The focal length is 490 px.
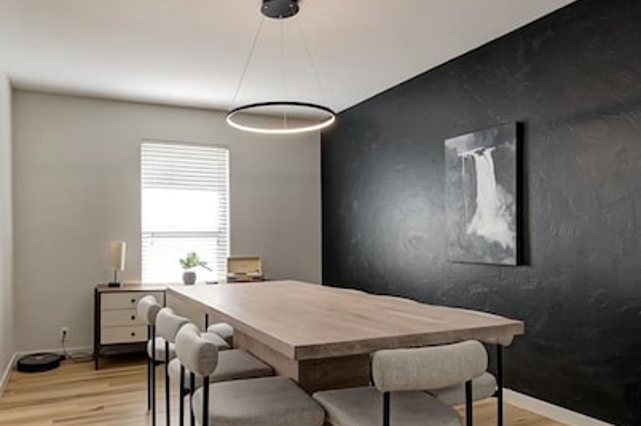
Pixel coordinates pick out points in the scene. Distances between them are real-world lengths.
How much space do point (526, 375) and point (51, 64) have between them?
170 inches

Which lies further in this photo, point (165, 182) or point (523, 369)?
point (165, 182)

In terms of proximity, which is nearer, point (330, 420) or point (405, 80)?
point (330, 420)

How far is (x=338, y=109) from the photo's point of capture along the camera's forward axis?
560 cm

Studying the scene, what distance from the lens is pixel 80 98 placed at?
15.6ft

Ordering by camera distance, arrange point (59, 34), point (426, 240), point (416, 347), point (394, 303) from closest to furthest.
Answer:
point (416, 347) → point (394, 303) → point (59, 34) → point (426, 240)

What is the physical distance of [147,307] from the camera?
2.84 metres

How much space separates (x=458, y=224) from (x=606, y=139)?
3.90ft

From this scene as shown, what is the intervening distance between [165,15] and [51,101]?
7.18 ft

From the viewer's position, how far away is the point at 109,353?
4.32 m

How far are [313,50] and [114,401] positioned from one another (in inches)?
118

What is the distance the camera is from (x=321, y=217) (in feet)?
19.6

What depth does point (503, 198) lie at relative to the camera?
3614 mm

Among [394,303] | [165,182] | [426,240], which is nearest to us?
[394,303]

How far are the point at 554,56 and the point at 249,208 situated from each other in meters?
3.27

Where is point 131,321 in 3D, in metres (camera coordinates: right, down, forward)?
(-1.78, 1.02, 4.39)

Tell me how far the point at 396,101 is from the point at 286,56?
1.30m

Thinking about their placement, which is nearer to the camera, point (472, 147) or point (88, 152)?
point (472, 147)

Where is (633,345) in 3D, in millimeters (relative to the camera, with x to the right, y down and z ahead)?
(1706, 737, 2857)

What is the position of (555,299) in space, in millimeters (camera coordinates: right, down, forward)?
(1488, 560, 3293)

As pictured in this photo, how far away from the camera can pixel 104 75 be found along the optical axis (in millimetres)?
4214

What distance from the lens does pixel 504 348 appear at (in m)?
3.59

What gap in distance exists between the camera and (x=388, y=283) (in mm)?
4790
